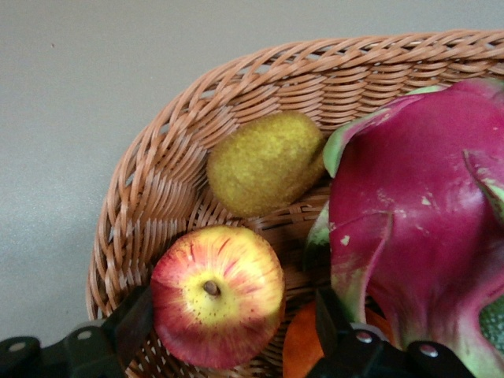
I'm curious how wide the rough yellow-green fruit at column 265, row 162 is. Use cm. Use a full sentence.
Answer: For the rough yellow-green fruit at column 265, row 162, the width is 6.4 cm.
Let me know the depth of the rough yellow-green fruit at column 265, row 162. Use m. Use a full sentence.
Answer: Measured from the camera, the rough yellow-green fruit at column 265, row 162 is 0.149 m away.
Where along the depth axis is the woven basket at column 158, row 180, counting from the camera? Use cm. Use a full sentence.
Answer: The depth of the woven basket at column 158, row 180 is 15.6 cm.
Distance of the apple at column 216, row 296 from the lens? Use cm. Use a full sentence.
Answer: The distance from the camera to the apple at column 216, row 296 is 14.6 cm.
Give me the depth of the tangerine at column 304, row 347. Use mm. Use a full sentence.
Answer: From where the picture was taken, the tangerine at column 304, row 347 is about 159 mm away.
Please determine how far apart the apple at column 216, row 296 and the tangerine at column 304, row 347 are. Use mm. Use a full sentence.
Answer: The apple at column 216, row 296 and the tangerine at column 304, row 347 are 56 mm apart.
